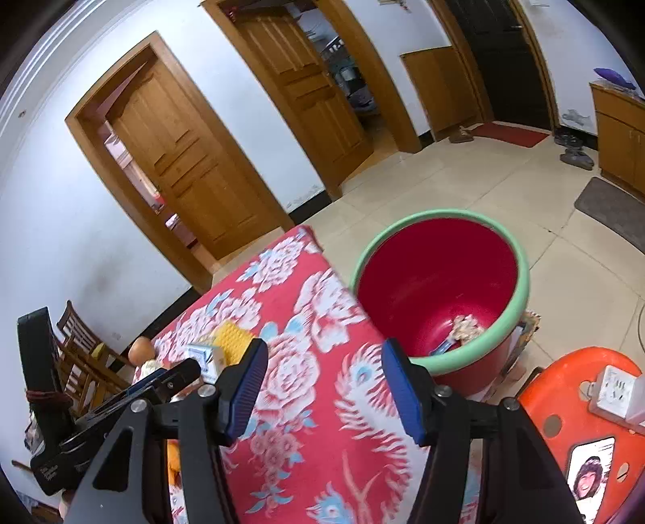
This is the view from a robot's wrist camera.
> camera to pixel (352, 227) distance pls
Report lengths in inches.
Roughly 58.6in from the viewpoint.
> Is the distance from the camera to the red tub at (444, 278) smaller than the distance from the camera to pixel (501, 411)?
Nope
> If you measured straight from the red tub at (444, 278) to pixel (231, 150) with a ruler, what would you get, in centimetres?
That's roughly 163.7cm.
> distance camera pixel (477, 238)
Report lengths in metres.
About 0.309m from the camera.
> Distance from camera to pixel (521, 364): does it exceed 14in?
Yep
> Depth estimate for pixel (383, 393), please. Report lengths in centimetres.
Roughly 18.9cm from the viewpoint.
